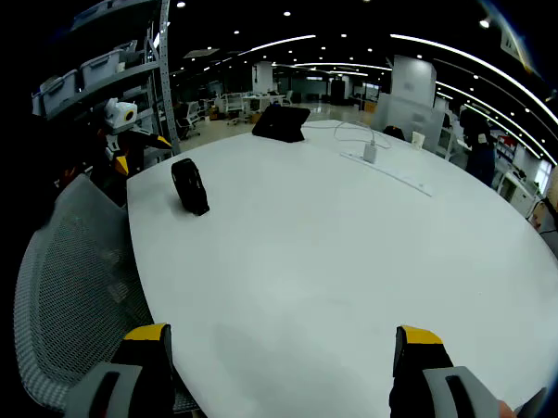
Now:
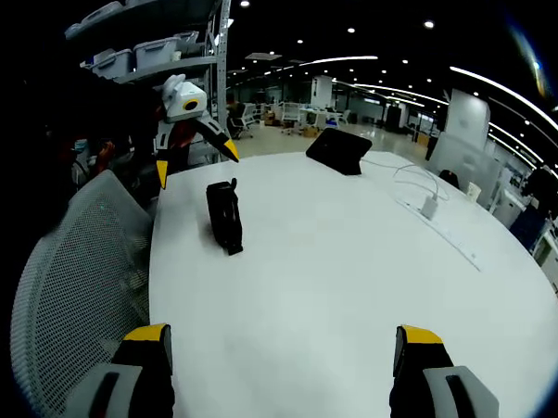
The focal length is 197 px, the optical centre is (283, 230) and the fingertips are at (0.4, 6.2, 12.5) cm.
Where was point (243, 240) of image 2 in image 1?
[209, 202]
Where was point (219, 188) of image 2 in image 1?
[182, 163]
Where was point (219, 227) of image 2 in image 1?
[186, 194]
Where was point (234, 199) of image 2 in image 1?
[195, 169]
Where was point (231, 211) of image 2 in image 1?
[195, 179]
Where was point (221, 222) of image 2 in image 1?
[187, 189]
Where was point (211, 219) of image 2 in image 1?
[178, 191]
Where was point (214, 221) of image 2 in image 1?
[181, 192]
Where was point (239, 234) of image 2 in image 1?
[204, 198]
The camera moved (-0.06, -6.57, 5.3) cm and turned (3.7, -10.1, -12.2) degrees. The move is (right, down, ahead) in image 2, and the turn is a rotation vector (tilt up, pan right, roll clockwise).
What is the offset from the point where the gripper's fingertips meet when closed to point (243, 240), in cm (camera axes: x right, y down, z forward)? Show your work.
Match in image 1: (209, 202)
Lens distortion: too large to triangulate
Depth by eye ≈ 31.3 cm
Right of the camera = (x - centre x) · depth / focal length = (243 - 283) · 31.3 / 197 = -6.4 cm
Down from the camera = (y - centre y) · depth / focal length = (240 - 230) · 31.3 / 197 = 1.6 cm
From the fingertips = (right, down, depth) - fingertips = (-6.4, 1.6, 31.3) - (0.4, 6.2, 12.5) = (-6.8, -4.6, 18.8) cm
Would closing now pinch that exact spot? no
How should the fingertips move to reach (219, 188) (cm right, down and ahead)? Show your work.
Match in image 1: (182, 163)
Lens distortion: too large to triangulate
Depth by eye ≈ 27.8 cm
Right of the camera ≈ -9.6 cm
Down from the camera ≈ -6.3 cm
From the fingertips = (right, down, depth) - fingertips = (-9.6, -6.3, 27.8) - (0.4, 6.2, 12.5) = (-10.0, -12.5, 15.3) cm
Would closing now pinch that exact spot? no
